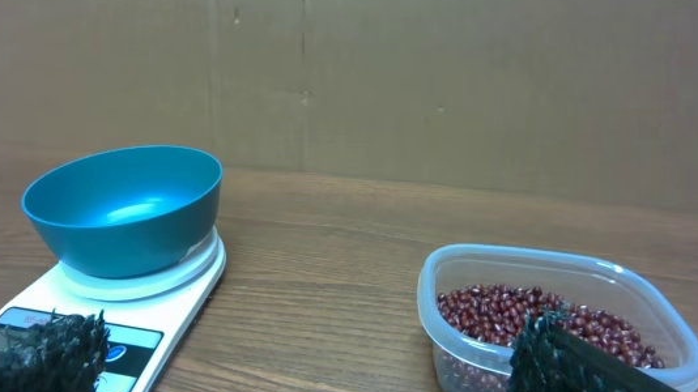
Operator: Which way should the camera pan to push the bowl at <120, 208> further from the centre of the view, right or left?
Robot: Right
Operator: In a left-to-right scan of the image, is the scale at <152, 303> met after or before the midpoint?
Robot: Before
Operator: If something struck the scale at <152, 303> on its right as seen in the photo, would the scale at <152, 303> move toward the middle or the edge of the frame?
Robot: The edge
